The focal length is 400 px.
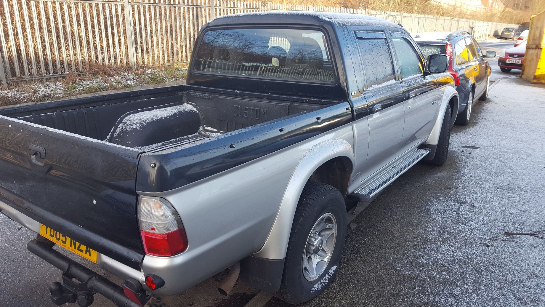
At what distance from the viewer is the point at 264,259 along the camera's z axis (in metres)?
2.43

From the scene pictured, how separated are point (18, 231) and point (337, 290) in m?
3.07

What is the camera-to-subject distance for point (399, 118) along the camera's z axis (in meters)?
3.97

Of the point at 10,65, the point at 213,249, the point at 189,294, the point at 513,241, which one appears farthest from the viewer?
the point at 10,65

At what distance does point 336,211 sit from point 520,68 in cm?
1644

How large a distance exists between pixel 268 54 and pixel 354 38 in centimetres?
77

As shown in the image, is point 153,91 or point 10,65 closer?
point 153,91

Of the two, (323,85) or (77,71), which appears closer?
(323,85)

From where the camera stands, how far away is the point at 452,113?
20.9 feet

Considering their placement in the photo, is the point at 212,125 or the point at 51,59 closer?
the point at 212,125

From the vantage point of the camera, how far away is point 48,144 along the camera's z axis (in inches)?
84.7

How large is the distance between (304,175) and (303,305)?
1.00 m

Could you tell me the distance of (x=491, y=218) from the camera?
418 cm

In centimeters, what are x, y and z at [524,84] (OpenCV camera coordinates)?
(859, -235, 1358)

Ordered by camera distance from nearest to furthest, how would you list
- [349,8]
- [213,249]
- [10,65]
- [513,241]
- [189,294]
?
[213,249] < [189,294] < [513,241] < [10,65] < [349,8]

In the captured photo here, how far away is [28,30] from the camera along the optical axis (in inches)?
317

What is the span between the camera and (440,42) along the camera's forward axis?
23.0ft

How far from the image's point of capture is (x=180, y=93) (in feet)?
13.5

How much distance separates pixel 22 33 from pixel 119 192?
26.6ft

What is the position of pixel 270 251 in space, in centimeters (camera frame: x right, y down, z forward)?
(-1, 59, 241)

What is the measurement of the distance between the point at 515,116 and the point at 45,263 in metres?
9.31

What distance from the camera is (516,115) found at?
8.96 m

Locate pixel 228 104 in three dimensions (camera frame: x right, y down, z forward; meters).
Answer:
(-0.41, -0.46, 3.72)
